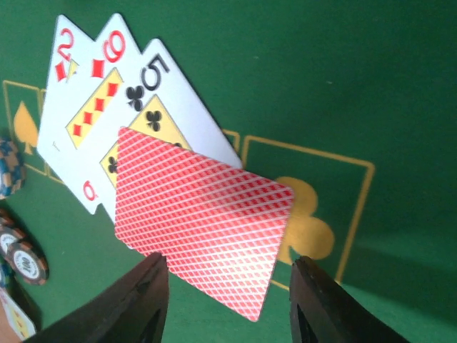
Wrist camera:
Robot, how far up or down in your own frame do you need to shift to line up with the face-up card at 156,103 (inches)? Answer in JSON. Use signs: + is up.
Answer: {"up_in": 1.8}
Gripper needs to face the red-backed card at 211,214. What's the shift across and up/down (inches)? Answer in JSON. Positive means right and up.
Answer: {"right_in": -0.3, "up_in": 0.2}
Please say if the face-up card at 156,103 is on the left or right of the tool. Answer in JSON.
Answer: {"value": "left"}
What depth would a depth sensor at the camera report for the red-backed card at 211,214 (inches)? Answer in JSON.
Answer: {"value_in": 4.5}
What forward advance puts the fingertips level with the face-up card at 156,103 (inches)? Answer in JSON.
Answer: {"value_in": 1.8}
